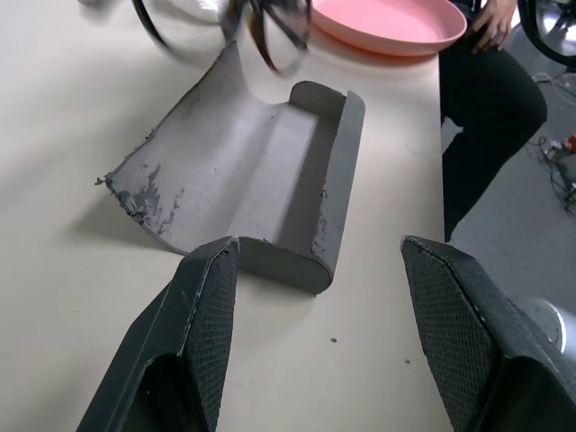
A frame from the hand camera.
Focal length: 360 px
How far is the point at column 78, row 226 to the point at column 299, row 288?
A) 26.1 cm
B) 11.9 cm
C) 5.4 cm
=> B)
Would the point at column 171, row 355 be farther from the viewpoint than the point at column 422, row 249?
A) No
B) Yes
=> A)
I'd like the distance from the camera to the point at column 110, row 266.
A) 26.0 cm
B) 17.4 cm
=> B)
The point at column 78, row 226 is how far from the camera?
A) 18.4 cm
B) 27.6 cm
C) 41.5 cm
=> A)
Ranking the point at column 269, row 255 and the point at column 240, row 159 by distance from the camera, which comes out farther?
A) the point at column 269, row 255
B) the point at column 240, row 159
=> B)
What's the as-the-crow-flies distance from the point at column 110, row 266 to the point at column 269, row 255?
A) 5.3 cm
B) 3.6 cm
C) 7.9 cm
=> C)
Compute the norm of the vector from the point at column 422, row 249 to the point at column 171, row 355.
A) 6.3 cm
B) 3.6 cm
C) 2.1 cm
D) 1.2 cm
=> A)
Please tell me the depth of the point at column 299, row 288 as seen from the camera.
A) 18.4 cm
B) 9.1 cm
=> A)
